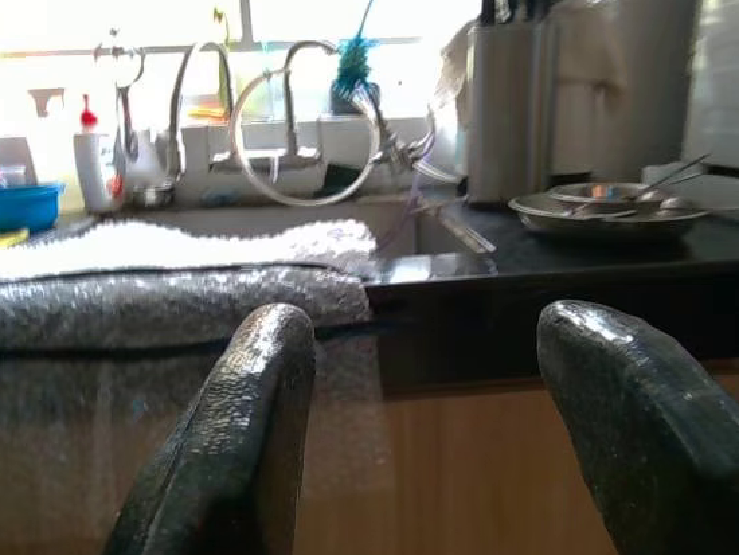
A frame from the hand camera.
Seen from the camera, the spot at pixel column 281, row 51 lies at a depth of 926 millimetres.
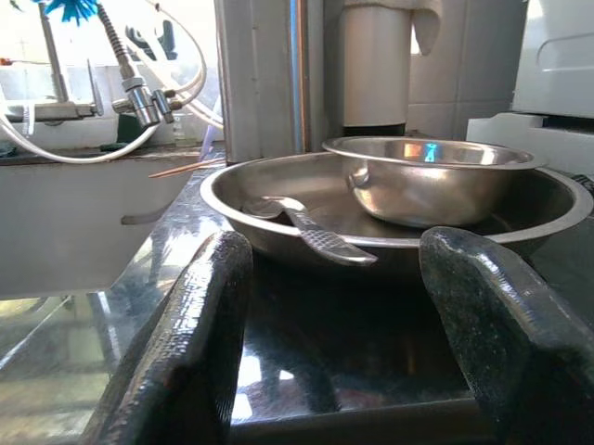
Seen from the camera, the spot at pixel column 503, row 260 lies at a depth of 72 millimetres.
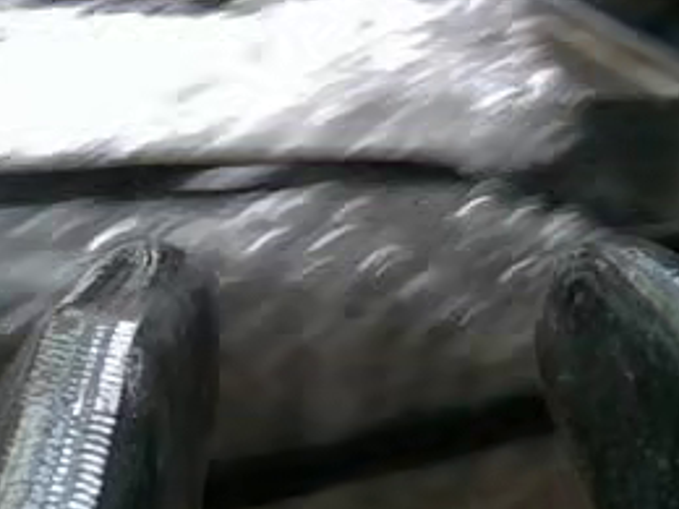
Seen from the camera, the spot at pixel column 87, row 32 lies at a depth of 221 millimetres.
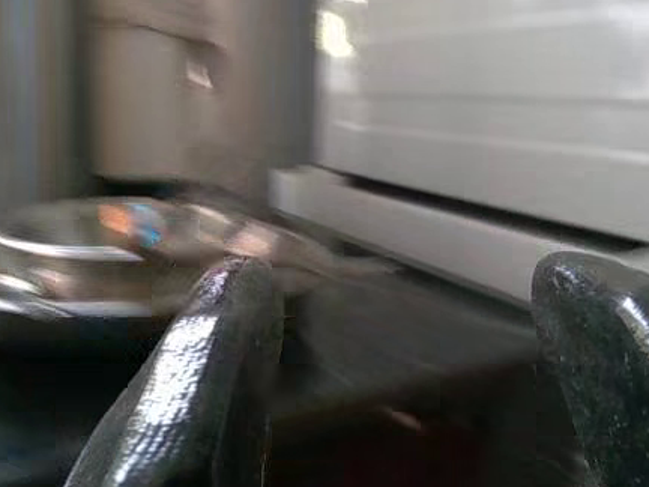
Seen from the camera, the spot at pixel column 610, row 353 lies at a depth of 73 millimetres.
